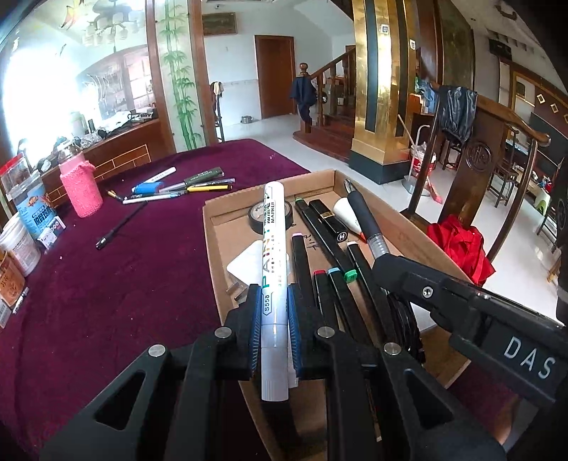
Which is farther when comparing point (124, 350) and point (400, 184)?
point (400, 184)

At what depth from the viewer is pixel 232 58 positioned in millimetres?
3406

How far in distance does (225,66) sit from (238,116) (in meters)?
1.208

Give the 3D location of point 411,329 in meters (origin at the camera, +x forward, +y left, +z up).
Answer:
(0.095, -0.077, -0.054)

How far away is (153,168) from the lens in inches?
20.48

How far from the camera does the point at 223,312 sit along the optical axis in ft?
0.540

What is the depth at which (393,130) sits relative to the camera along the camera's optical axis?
1.632 m

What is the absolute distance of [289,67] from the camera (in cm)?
401.8

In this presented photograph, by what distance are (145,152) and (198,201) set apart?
3.007 feet

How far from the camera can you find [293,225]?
28.3 centimetres

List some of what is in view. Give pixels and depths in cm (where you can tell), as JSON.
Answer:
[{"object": "thin black rod", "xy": [124, 221], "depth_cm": 33.6}, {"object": "maroon tablecloth", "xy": [124, 283], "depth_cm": 23.1}, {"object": "white paint marker", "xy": [271, 248], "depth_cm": 13.2}, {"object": "pink-sleeved bottle", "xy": [80, 184]}, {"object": "shallow cardboard box", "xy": [408, 227], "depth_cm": 21.1}]

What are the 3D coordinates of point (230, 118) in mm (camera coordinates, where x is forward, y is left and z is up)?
(4143, 901, 2412)

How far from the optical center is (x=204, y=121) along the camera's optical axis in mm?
1119

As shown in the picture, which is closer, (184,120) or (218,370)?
(218,370)

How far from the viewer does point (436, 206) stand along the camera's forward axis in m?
1.591

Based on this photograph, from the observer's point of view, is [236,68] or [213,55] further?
[236,68]

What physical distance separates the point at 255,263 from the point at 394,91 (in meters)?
2.008

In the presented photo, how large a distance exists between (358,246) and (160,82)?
121.0 cm
